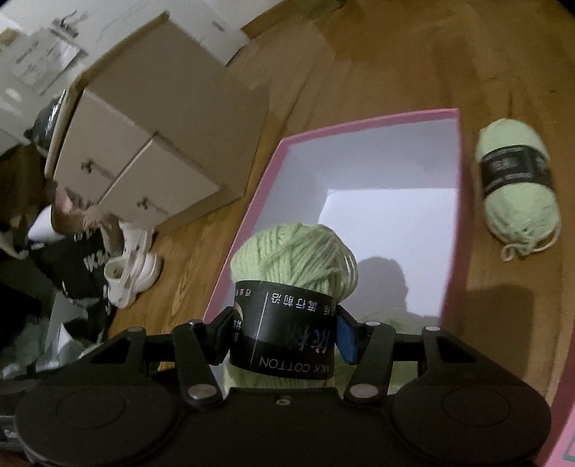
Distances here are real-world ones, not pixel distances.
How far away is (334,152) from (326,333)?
218mm

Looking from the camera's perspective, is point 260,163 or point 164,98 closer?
point 164,98

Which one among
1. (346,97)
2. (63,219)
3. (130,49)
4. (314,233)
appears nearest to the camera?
(314,233)

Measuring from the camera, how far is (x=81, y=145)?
354 mm

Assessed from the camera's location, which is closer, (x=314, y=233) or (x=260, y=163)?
(x=314, y=233)

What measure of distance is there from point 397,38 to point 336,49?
0.600ft

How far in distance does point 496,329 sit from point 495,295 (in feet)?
0.10

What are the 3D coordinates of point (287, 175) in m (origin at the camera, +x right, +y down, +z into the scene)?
(0.000, -0.066, 0.306)

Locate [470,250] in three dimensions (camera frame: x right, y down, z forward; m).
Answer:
(0.163, 0.013, 0.202)

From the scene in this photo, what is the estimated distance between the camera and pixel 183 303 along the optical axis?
468 millimetres

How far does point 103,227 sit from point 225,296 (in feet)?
1.85

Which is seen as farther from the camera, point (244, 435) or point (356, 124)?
point (356, 124)

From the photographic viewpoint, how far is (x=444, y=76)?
324mm

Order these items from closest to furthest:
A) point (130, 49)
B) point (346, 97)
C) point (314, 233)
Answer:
1. point (314, 233)
2. point (130, 49)
3. point (346, 97)

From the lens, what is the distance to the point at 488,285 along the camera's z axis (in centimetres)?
18.1

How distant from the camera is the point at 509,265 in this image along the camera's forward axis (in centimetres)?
17.4

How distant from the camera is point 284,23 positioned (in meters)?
1.14

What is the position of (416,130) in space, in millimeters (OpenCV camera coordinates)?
(112, -91, 206)

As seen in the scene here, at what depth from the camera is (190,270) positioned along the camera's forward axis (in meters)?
0.50

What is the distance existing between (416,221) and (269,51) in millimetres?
1039

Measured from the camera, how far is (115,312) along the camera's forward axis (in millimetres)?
696

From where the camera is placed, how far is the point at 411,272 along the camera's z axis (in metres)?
0.24

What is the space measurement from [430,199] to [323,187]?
14.0 centimetres
